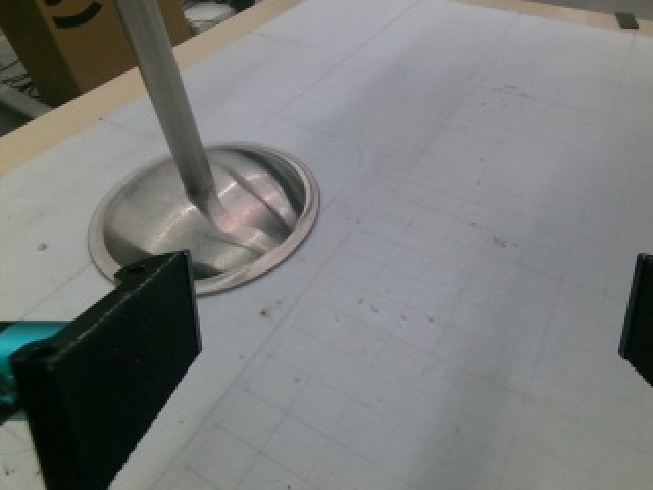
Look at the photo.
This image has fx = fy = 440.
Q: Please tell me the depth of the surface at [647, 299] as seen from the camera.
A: 68 mm
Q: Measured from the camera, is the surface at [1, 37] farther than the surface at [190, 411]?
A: Yes
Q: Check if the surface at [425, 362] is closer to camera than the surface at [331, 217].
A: Yes
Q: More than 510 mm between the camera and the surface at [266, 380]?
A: No
